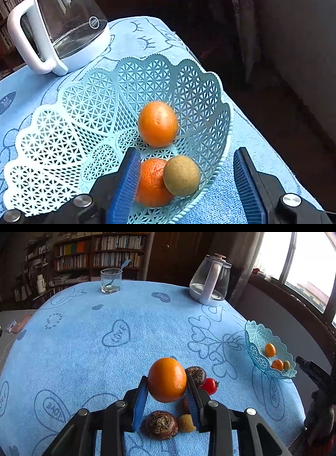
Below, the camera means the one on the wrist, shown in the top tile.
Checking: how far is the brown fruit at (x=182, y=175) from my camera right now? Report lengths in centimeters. It's 14.8 cm away.
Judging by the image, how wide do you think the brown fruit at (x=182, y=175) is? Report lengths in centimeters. My estimate is 2.5 cm.
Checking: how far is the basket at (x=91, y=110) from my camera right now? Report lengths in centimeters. It's about 27.4 cm away.
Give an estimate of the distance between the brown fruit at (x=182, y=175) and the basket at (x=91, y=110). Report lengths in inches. About 6.6 in.
